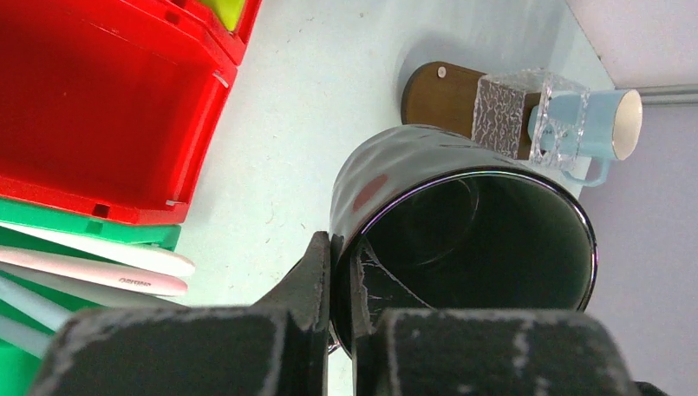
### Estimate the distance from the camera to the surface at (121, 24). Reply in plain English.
Approximately 22.2 centimetres.

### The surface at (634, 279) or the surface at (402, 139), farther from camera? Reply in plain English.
I think the surface at (634, 279).

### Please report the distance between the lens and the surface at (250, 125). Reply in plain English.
The depth is 31.6 centimetres.

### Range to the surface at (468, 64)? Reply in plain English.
Estimated at 46.2 centimetres.

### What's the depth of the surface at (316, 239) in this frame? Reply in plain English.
13.6 centimetres from the camera.

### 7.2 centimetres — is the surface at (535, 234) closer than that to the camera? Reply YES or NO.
NO

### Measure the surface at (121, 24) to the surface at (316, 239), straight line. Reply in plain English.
Somewhere around 19.4 centimetres.

